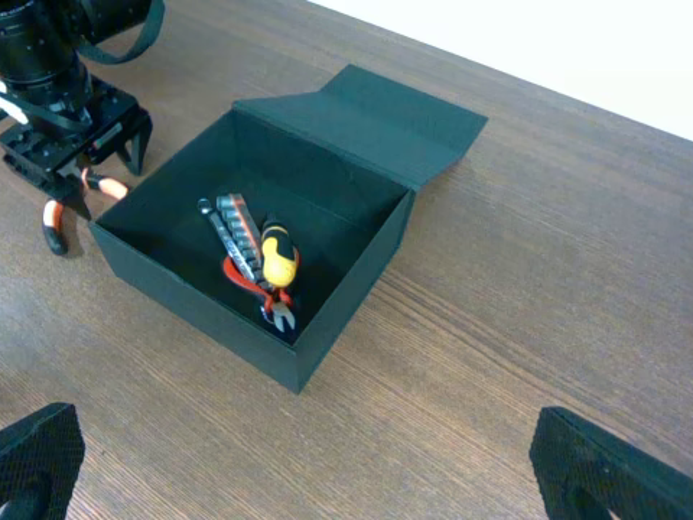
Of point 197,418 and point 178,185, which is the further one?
point 178,185

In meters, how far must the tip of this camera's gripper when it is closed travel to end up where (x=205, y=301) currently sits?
0.253

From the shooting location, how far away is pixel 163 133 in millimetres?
535

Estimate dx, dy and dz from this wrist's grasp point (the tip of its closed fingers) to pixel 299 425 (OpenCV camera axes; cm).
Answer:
(-2.8, 9.3, 26.5)

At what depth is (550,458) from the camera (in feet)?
0.302

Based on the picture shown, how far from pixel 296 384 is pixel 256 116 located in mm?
249

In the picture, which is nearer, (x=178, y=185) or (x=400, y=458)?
(x=400, y=458)

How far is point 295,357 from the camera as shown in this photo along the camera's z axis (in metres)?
0.316

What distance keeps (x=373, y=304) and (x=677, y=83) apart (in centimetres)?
46.6

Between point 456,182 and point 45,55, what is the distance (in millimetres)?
402

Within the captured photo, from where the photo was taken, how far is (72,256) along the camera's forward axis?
0.427 m

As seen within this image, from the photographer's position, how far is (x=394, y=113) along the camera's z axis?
0.590 m

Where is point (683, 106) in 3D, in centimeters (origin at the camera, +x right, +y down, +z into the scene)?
(40.2, -18.4, 59.3)

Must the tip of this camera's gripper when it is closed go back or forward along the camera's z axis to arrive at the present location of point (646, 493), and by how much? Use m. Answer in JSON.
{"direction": "back", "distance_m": 0.026}

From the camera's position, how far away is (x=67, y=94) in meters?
0.333

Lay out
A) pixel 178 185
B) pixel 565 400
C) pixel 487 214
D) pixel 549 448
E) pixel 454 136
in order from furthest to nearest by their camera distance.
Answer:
pixel 454 136
pixel 487 214
pixel 178 185
pixel 565 400
pixel 549 448

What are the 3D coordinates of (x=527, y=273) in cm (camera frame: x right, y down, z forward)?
(17.2, 1.3, 46.4)

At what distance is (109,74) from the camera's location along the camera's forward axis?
593 millimetres

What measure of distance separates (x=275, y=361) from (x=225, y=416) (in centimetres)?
6.3

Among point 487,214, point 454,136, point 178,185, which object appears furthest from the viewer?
point 454,136

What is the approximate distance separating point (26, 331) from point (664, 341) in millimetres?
557

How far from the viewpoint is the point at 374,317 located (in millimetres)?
420

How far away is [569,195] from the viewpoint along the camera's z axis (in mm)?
532

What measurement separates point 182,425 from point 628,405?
35.6cm

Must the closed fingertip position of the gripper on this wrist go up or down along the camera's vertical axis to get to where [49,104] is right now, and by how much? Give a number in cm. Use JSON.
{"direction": "up", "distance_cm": 15.1}

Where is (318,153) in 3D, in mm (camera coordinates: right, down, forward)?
(-27, -98, 431)

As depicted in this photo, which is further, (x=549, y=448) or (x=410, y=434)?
(x=410, y=434)
